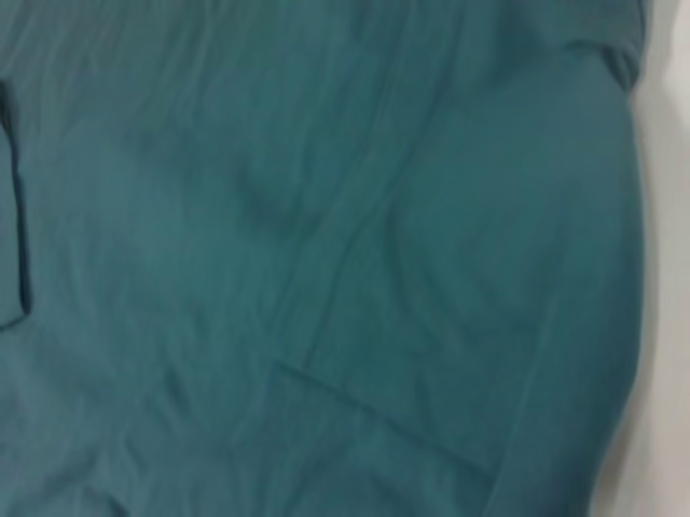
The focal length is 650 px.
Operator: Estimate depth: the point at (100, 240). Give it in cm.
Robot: It's roughly 35.4 centimeters from the lens.
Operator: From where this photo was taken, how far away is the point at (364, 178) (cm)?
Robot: Estimated at 27.4 centimeters.
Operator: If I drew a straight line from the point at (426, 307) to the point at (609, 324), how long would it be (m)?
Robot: About 0.064 meters apart.
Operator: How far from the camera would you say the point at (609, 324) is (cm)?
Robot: It's 20.7 centimeters away.
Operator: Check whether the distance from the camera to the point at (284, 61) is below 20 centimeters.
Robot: No.
